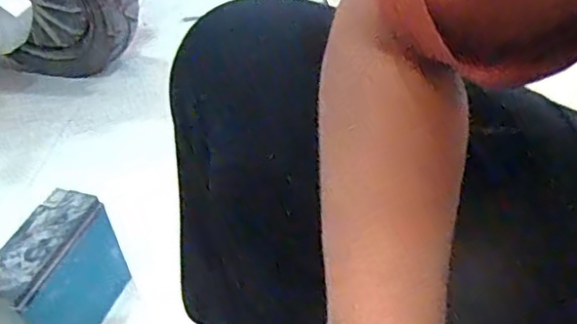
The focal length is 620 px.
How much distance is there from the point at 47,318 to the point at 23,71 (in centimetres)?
73.9

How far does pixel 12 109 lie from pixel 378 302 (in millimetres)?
1099

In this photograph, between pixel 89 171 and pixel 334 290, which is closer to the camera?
pixel 334 290

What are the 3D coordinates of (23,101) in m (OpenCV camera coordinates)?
(-0.548, -0.124, 1.243)

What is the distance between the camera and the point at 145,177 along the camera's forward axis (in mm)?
1241

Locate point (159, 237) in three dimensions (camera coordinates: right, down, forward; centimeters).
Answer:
(-27.0, 15.9, 128.9)

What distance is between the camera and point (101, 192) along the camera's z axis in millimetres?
1215

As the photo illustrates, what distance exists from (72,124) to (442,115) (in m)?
0.989

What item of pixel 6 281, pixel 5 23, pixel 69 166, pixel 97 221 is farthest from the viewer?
pixel 69 166

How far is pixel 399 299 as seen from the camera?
31.8 cm

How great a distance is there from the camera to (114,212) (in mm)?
1235

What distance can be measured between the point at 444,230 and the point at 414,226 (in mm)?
16

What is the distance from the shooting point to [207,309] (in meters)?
0.603

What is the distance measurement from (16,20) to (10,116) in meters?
0.235

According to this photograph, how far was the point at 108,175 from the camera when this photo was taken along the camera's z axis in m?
1.203

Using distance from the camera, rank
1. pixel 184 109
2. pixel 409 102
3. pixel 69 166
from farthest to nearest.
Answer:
pixel 69 166 → pixel 184 109 → pixel 409 102

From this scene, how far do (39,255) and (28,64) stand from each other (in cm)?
69.4

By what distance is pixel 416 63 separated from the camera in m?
0.311

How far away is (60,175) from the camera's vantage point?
1.155 m

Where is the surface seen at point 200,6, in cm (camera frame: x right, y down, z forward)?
(-23.6, -42.0, 165.5)

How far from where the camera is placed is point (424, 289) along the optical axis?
32.2 cm

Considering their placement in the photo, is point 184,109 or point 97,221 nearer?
point 184,109
